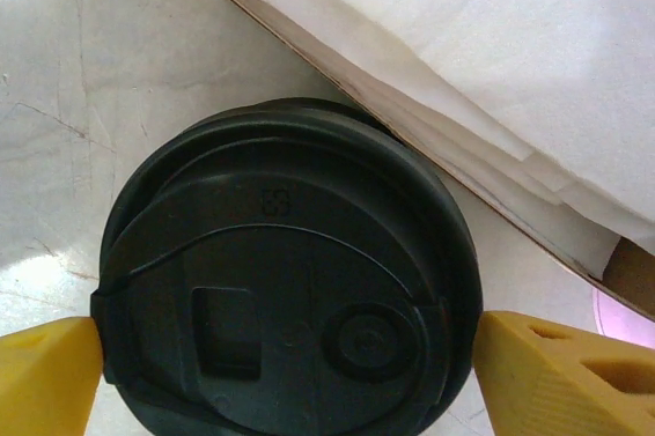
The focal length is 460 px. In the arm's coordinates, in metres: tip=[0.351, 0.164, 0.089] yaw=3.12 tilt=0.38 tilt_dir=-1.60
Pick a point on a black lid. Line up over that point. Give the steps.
Black lid: pixel (286, 297)
Spot straight below the gripper: (286, 340)
Gap right in the image ≈ 0.000 m
Gap up in the image ≈ 0.011 m
Image right, in the arm's axes = (cos(yaw), sin(yaw)) = (cos(3.12), sin(3.12)) = (-1.000, 0.022)
Image up, in the arm's axes = (-sin(yaw), cos(yaw)) = (-0.022, -1.000)
Move = gap right · image right + gap up · image up = 0.000 · (-1.000, 0.022) + 0.011 · (-0.022, -1.000) = (0.000, -0.011) m
New position = tip + move = (0.351, 0.164) + (0.000, -0.011) = (0.351, 0.153) m
Distance to move = √(0.000² + (-0.011)²) = 0.011 m
Lined up already (within 0.02 m)? 0.011 < 0.02, so yes
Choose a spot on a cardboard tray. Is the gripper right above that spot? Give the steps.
Cardboard tray: pixel (627, 282)
Spot straight below the gripper: (286, 340)
Gap right in the image ≈ 0.098 m
Gap up in the image ≈ -0.002 m
Image right, in the arm's axes = (cos(yaw), sin(yaw)) = (cos(3.12), sin(3.12)) = (-1.000, 0.022)
Image up, in the arm's axes = (-sin(yaw), cos(yaw)) = (-0.022, -1.000)
Move = gap right · image right + gap up · image up = 0.098 · (-1.000, 0.022) + (-0.002) · (-0.022, -1.000) = (-0.098, 0.004) m
New position = tip + move = (0.351, 0.164) + (-0.098, 0.004) = (0.253, 0.168) m
Distance to move = √((-0.098)² + 0.004²) = 0.098 m
Lined up (within 0.02 m)? 0.098 ≥ 0.02, so no
